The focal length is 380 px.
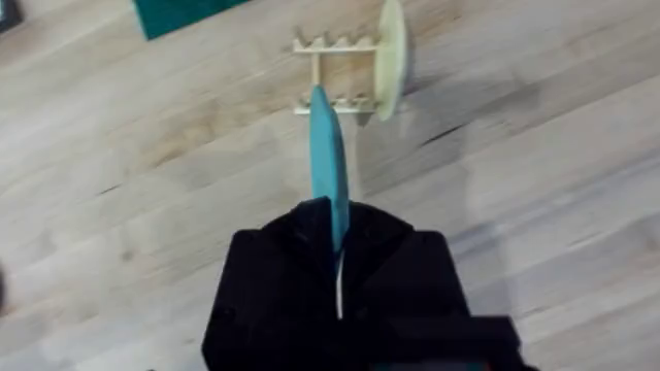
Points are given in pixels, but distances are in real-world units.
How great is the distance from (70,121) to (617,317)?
68.4 cm

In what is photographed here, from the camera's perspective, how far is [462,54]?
0.42 meters

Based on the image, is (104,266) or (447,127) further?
(104,266)

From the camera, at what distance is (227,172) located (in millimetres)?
451

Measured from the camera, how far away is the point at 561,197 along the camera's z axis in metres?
0.42

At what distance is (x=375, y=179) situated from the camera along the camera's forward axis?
0.44 meters

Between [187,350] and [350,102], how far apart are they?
14.20 inches

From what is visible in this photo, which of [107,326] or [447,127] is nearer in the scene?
[447,127]

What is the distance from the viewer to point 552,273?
0.43 metres

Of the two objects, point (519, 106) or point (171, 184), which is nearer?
point (519, 106)

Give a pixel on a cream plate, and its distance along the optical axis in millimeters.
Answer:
(392, 57), 338 millimeters

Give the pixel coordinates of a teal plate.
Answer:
(329, 164)

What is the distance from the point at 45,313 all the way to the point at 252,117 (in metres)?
0.36

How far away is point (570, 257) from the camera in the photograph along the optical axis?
0.42 meters

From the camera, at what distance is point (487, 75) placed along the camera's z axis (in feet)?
1.38

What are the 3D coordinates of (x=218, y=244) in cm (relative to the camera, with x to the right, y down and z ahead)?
(-14.1, 7.8, 45.6)

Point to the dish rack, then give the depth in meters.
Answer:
(337,71), 0.434 meters

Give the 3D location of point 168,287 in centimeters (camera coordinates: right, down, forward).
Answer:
(-20.4, 13.2, 46.3)

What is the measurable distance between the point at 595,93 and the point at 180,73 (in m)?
0.47

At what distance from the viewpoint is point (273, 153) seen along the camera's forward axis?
17.54 inches
